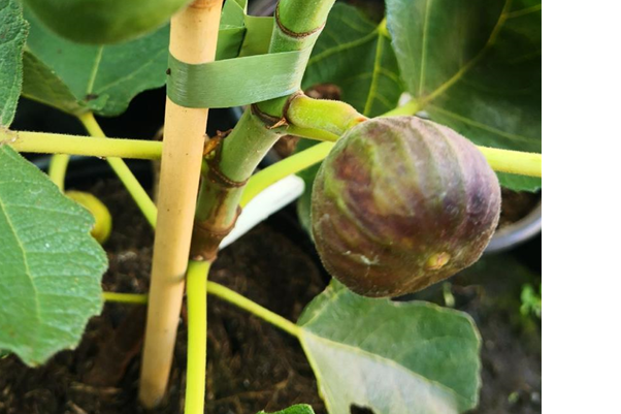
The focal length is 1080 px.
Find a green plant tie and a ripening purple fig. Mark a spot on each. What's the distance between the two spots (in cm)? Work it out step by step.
Green plant tie: at (237, 64), depth ~ 26.0 cm
Ripening purple fig: at (401, 207), depth ~ 24.4 cm
Gap in the image plane ~ 4.9 cm
Depth gap = 26.0 - 24.4 = 1.6 cm
Distance = sqrt(gap in the image plane**2 + depth gap**2) = sqrt(4.9**2 + 1.6**2) = 5.2 cm
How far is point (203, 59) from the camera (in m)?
0.262
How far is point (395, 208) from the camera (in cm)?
24.4
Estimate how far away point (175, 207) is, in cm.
30.4
